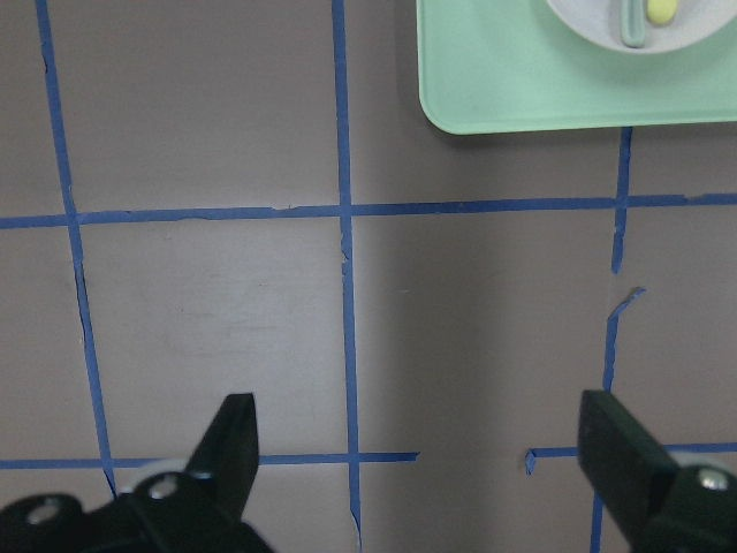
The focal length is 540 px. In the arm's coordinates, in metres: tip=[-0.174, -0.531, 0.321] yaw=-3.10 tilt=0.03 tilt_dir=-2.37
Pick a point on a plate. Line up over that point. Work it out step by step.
Plate: at (592, 17)
Spot straight below the gripper: (392, 250)
Offset right in the image ≈ 0.163 m
Offset up in the image ≈ 0.187 m
Image right, in the arm's axes = (cos(yaw), sin(yaw)) = (cos(-3.10), sin(-3.10)) = (-0.999, -0.042)
Image up, in the arm's axes = (-sin(yaw), cos(yaw)) = (0.042, -0.999)
Move = offset right × image right + offset up × image up = 0.163 × (-0.999, -0.042) + 0.187 × (0.042, -0.999) = (-0.155, -0.194) m
Goal = tip + move = (-0.174, -0.531) + (-0.155, -0.194) = (-0.329, -0.725) m
Distance to move = √((-0.155)² + (-0.194)²) = 0.248 m
Already lined up (within 0.02 m)? 0.248 ≥ 0.02, so no
